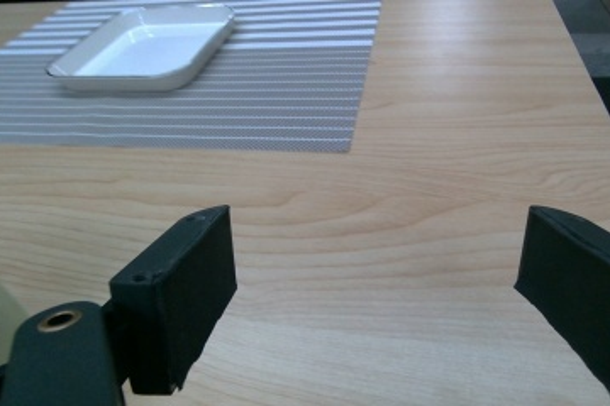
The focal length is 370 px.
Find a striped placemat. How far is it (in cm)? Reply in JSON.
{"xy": [271, 98], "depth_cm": 30.3}
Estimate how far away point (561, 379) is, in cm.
15.1
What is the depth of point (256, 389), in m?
0.16
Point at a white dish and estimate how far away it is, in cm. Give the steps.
Pixel: (146, 53)
Endpoints: (62, 56), (219, 44)
Apparent size = √((219 − 62)² + (56 − 44)²) = 157 px
Real size ≈ 15.5 cm
Distance = focal length × real size ÷ apparent size = 370 × 15.5 ÷ 157 = 36.5 cm
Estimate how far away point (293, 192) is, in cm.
23.2
